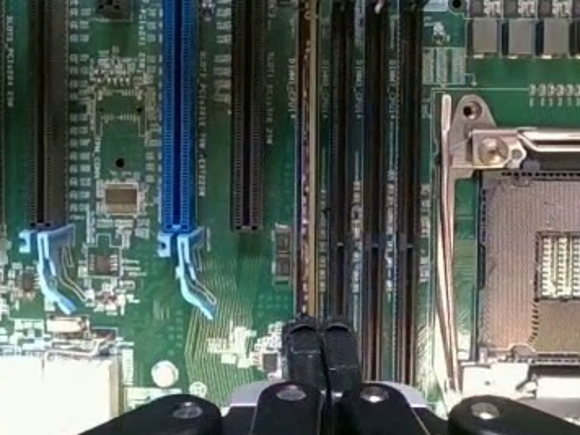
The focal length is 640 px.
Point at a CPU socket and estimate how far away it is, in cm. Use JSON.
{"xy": [558, 256], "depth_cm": 19.3}
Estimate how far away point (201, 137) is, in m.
0.20
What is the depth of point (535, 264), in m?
0.19
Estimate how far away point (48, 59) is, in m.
0.19
